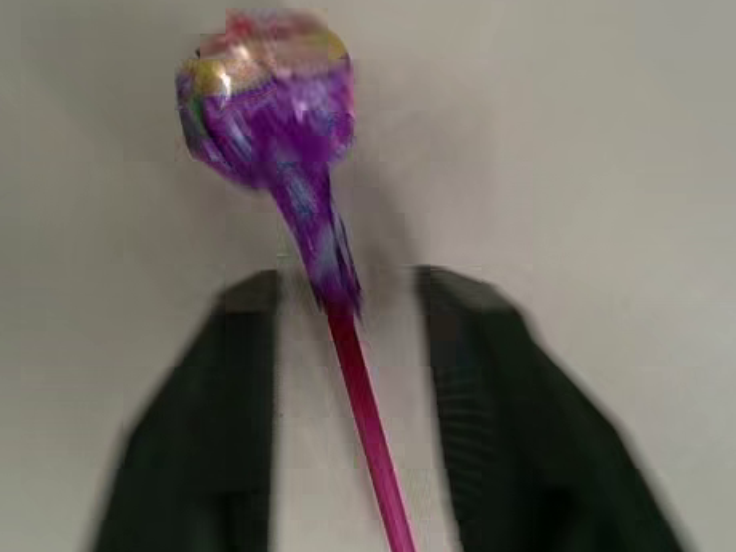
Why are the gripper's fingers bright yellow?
They aren't; they're black.

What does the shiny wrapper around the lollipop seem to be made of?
Thin plastic or foil

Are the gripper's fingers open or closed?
Open

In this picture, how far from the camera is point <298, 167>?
3.3 inches

